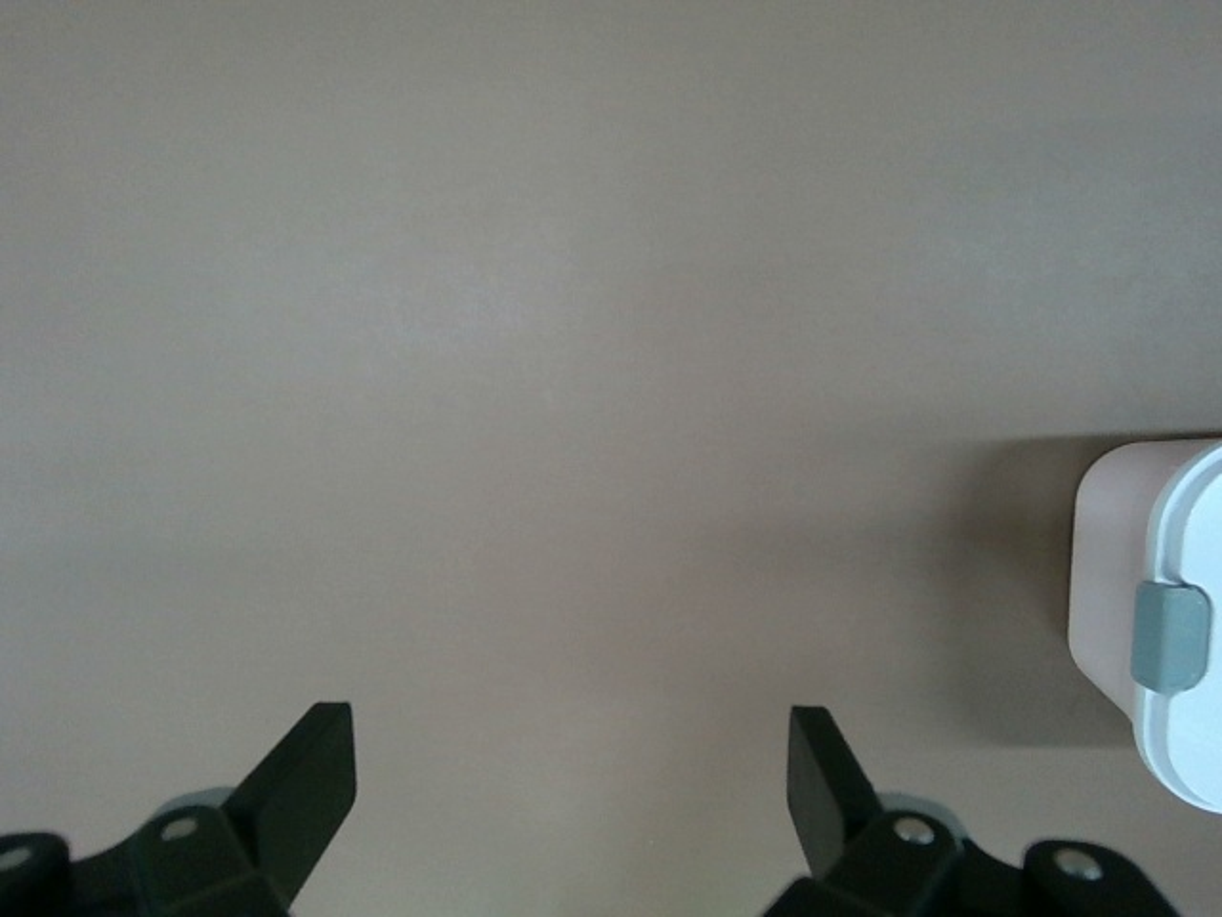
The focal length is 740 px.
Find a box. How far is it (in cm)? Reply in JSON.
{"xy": [1158, 631], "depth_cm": 42.7}
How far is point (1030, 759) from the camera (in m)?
0.605
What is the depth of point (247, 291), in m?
0.584
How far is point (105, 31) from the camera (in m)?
0.561
